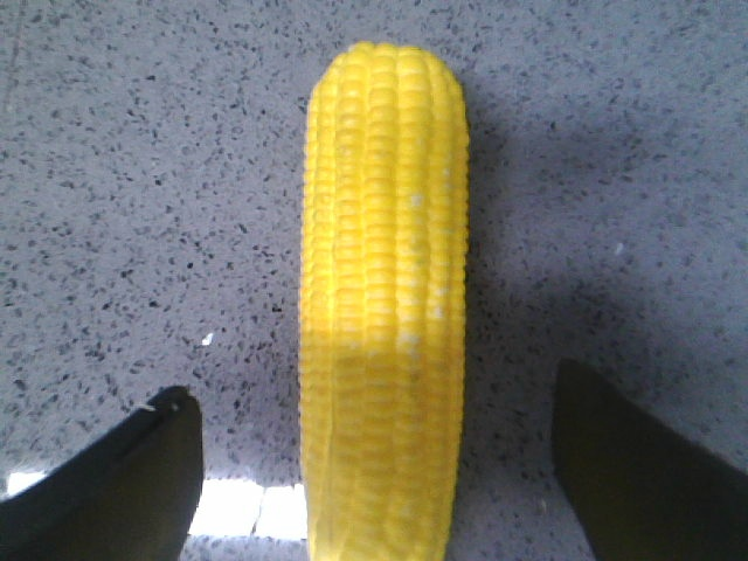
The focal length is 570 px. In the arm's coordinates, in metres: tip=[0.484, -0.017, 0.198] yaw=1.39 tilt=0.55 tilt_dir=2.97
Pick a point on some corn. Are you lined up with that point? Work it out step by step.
Corn: pixel (386, 174)
Going straight down, the gripper lands at: (385, 415)
Offset right in the image ≈ 0.002 m
Offset up in the image ≈ 0.062 m
Image right, in the arm's axes = (cos(yaw), sin(yaw)) = (cos(1.39), sin(1.39)) = (0.180, 0.984)
Image up, in the arm's axes = (-sin(yaw), cos(yaw)) = (-0.984, 0.180)
Move = offset right * image right + offset up * image up = 0.002 * (0.180, 0.984) + 0.062 * (-0.984, 0.180) = (-0.061, 0.013) m
Target = tip + move = (0.484, -0.017) + (-0.061, 0.013) = (0.423, -0.004) m
Distance to move = sqrt((-0.061)^2 + 0.013^2) = 0.062 m
Lined up (within 0.02 m)? 0.062 >= 0.02, so no
